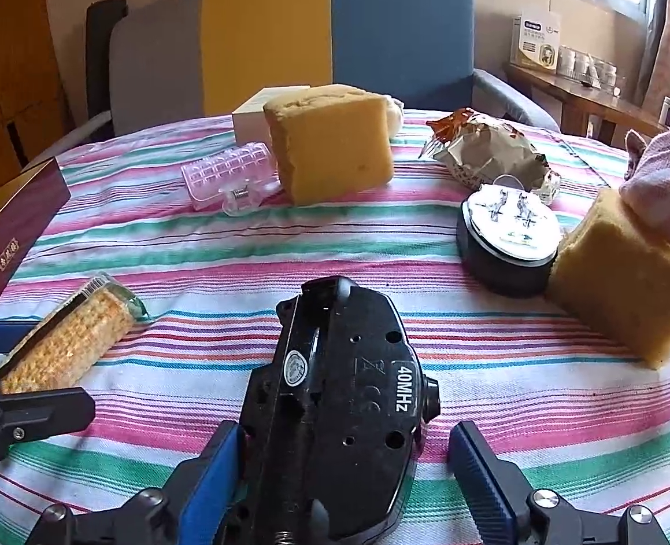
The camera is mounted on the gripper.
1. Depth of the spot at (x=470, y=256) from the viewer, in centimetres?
About 17.4 cm.
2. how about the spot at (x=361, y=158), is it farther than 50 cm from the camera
No.
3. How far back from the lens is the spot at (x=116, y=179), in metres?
About 0.325 m.
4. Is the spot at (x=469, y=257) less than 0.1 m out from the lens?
No.
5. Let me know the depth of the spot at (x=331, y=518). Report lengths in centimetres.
About 7.1 cm.
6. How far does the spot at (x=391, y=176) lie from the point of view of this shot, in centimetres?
About 25.3 cm.
